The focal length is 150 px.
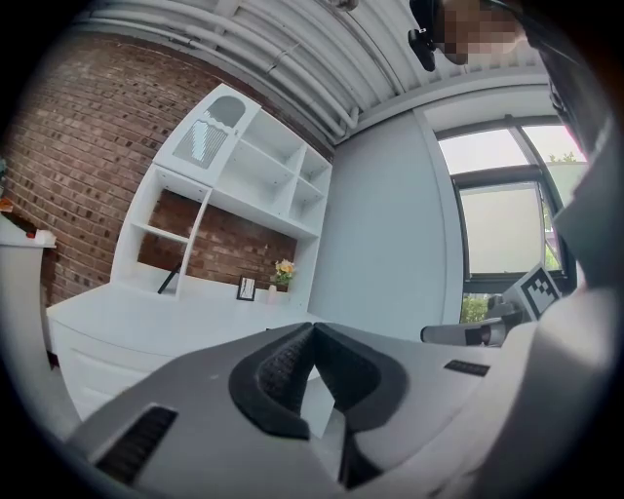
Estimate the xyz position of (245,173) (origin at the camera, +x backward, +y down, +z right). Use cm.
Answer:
(-86.6, -48.6, -42.9)

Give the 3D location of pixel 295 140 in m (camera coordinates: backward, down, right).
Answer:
(-0.907, -0.758, -0.102)

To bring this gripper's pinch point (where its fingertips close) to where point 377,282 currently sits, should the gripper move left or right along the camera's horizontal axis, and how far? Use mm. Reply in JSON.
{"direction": "right", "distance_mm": 447}

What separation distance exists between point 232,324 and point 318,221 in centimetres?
79.0

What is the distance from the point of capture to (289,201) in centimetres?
83.0

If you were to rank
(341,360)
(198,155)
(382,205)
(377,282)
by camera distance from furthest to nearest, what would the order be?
(382,205), (377,282), (198,155), (341,360)

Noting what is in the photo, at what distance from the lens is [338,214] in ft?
4.435

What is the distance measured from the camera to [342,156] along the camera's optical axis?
1.564 meters

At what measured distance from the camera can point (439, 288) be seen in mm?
646

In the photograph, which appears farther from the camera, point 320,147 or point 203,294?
point 320,147

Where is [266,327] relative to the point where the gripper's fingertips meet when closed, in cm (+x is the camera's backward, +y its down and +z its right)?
(-37.5, 24.1, -16.7)

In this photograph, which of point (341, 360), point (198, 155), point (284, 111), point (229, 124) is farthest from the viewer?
point (284, 111)

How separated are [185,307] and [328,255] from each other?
3.566 ft

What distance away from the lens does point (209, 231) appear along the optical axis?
30.94 inches

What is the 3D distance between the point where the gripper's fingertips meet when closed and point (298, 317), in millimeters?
703

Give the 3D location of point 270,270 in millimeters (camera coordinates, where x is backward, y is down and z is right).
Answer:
(-1068, 173, -296)

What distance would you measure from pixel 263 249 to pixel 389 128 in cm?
172.2

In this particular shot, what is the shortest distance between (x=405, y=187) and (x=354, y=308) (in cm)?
97.1

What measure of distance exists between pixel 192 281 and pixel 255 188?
68.8cm

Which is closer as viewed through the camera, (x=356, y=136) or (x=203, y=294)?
(x=203, y=294)

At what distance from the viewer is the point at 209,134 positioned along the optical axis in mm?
509

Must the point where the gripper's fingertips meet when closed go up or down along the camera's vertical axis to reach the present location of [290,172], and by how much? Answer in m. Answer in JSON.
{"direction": "up", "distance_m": 0.518}

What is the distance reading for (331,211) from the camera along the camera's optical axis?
144.0 centimetres

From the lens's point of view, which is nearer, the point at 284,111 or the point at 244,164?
the point at 244,164

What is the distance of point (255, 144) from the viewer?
0.889 meters

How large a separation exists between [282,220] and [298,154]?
1.732 ft

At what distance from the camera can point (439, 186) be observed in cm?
74.1
